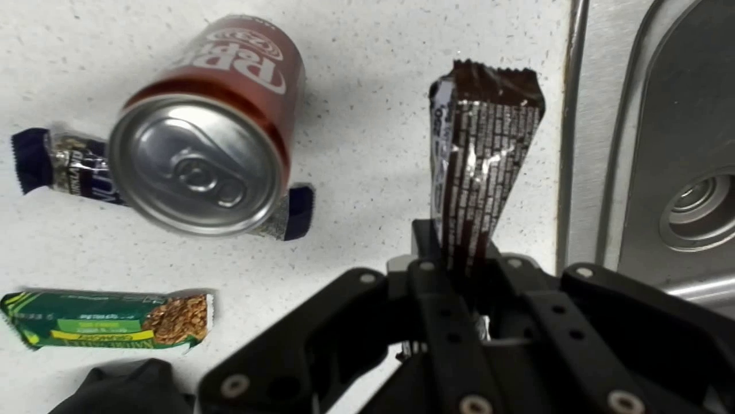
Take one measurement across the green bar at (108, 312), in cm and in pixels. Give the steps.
Actual span ≈ 4.1 cm
Opposite edges: (108, 292), (108, 348)
Apparent span = 348 − 292 = 56 px
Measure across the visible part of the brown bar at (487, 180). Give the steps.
Actual span ≈ 5.5 cm
Opposite edges: (487, 65), (487, 245)
Apparent span = 245 − 65 = 180 px
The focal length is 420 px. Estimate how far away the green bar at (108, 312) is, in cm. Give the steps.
Distance from the camera = focal length × actual span / apparent span = 420 × 4.1 / 56 = 30.7 cm
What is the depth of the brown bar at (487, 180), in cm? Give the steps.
Distance from the camera = focal length × actual span / apparent span = 420 × 5.5 / 180 = 12.8 cm
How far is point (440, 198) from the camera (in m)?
0.129
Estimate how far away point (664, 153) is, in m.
0.266
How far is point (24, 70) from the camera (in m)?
0.212
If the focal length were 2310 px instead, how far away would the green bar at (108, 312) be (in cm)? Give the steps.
Distance from the camera = focal length × actual span / apparent span = 2310 × 4.1 / 56 = 169.1 cm
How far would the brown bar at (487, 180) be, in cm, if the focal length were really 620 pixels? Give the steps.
Distance from the camera = focal length × actual span / apparent span = 620 × 5.5 / 180 = 18.9 cm
